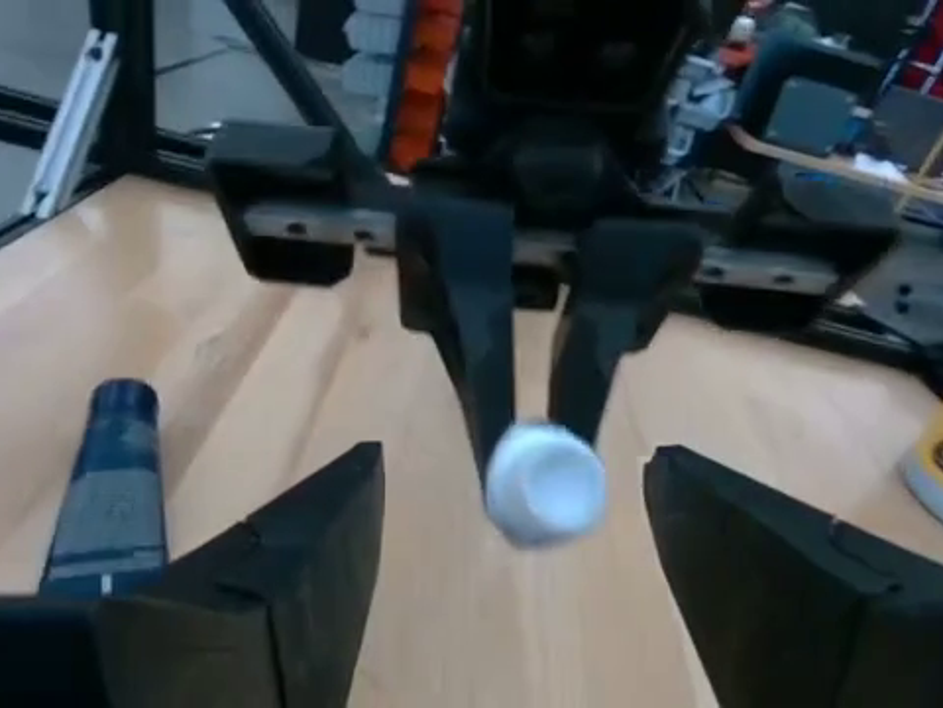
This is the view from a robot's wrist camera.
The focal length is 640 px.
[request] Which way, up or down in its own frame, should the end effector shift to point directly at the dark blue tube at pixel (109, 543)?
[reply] It's down.
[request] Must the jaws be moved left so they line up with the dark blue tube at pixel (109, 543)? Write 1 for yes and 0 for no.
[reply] 1
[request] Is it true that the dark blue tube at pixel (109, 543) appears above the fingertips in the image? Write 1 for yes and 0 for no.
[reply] 0.
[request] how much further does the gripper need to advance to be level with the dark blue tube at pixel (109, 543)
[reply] 0.106m in the pointing direction.
